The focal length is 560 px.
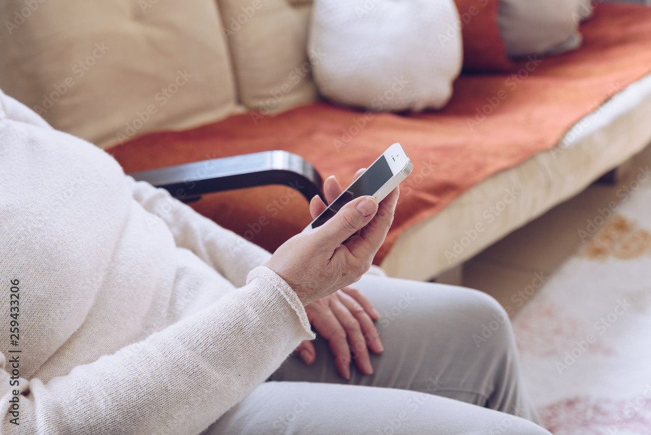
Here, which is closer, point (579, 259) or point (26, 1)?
point (26, 1)

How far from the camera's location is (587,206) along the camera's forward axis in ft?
6.68

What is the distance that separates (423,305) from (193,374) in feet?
1.28

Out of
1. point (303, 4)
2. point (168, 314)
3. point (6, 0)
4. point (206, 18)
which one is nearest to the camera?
point (168, 314)

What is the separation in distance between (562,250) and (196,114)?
118 cm

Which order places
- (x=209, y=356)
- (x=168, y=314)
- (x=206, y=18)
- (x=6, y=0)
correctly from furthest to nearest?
(x=206, y=18) → (x=6, y=0) → (x=168, y=314) → (x=209, y=356)

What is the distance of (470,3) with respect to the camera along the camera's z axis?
183 cm

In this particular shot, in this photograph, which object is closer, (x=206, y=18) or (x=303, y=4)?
(x=206, y=18)

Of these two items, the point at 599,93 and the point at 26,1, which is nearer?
the point at 26,1

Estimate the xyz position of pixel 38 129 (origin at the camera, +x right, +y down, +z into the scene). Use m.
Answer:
(-0.38, -0.12, 0.74)

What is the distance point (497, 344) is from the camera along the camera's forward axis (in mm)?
803

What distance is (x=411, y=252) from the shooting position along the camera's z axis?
3.72 feet

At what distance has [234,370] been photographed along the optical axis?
0.58m

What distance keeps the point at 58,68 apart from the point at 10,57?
10 cm

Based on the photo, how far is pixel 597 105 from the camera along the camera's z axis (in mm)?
1585

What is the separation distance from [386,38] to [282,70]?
0.33 meters

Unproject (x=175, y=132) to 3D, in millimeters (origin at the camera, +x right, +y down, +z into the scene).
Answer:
(-392, -222, 1469)

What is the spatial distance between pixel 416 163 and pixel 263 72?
659 millimetres

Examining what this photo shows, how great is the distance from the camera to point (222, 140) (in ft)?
4.80

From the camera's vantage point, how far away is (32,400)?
53 cm

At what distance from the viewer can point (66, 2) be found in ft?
4.10

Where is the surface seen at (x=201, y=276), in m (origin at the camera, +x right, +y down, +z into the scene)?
(-0.16, 0.08, 0.75)

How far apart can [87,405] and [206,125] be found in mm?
1134
